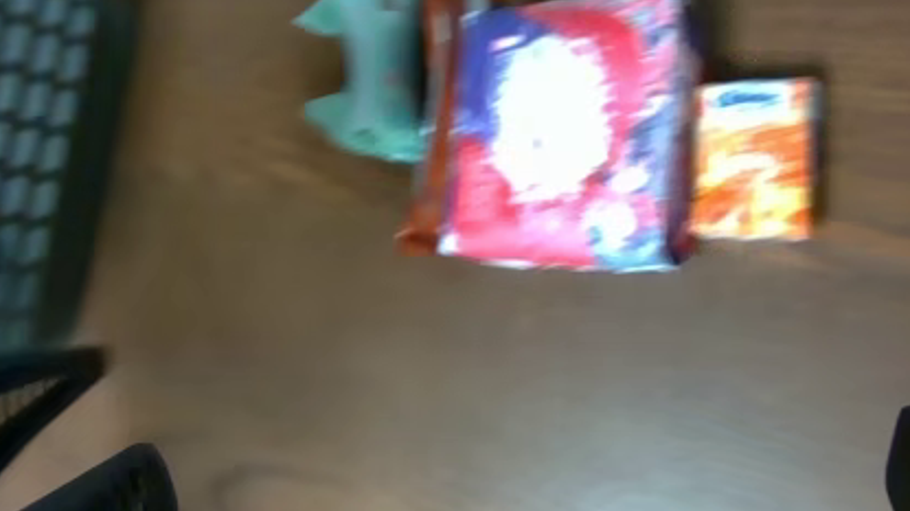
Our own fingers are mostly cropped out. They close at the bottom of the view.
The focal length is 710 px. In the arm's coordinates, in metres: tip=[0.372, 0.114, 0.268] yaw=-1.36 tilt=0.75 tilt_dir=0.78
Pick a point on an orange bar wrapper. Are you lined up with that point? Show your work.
Orange bar wrapper: pixel (757, 110)
Spot straight below the gripper: (770, 395)
Error right in the picture ≈ 0.007 m
Error up in the picture ≈ 0.127 m
Picture right, in the arm's axes = (cos(yaw), sin(yaw)) = (cos(-1.36), sin(-1.36)) = (0.209, -0.978)
Picture up, in the arm's axes = (-sin(yaw), cos(yaw)) = (0.978, 0.209)
Move = error right × picture right + error up × picture up = 0.007 × (0.209, -0.978) + 0.127 × (0.978, 0.209) = (0.126, 0.020) m
Target = tip + move = (0.372, 0.114) + (0.126, 0.020) = (0.498, 0.134) m
Distance to move = √(0.126² + 0.020²) = 0.128 m
Lined up (within 0.02 m)? 0.128 ≥ 0.02, so no
